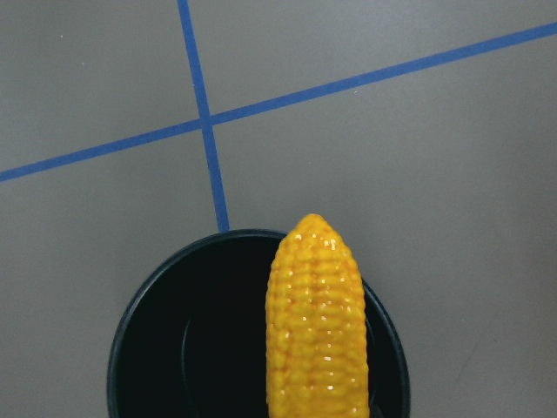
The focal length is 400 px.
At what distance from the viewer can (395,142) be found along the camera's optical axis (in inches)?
12.92

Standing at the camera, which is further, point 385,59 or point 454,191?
point 385,59

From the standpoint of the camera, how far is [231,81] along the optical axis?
36.4 centimetres

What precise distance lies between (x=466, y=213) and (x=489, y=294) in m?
0.062

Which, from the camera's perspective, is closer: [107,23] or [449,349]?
[449,349]

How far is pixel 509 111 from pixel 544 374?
0.197 meters

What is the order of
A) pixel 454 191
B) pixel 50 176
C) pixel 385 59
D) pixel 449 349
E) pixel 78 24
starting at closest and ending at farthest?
pixel 449 349 < pixel 454 191 < pixel 385 59 < pixel 50 176 < pixel 78 24

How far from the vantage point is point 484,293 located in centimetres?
29.6

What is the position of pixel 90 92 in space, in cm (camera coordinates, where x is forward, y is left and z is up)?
(38.8, 18.2, 11.1)

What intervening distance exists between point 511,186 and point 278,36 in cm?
23.4

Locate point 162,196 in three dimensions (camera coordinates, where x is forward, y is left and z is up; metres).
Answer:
(0.354, 0.103, 0.010)

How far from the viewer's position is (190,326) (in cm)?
31.1

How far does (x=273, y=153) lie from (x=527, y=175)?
20.0 centimetres

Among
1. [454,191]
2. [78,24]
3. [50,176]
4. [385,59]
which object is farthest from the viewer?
[78,24]

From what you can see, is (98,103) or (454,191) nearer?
(454,191)

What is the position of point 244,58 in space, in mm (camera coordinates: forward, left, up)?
(367, 32, 136)

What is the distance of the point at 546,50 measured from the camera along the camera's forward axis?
322 mm

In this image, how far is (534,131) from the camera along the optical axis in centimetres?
31.2

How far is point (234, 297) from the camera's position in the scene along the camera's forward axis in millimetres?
309

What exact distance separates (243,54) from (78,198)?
200 mm

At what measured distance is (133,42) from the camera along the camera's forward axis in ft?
1.281

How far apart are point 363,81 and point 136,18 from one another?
233mm

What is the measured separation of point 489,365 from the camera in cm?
28.6
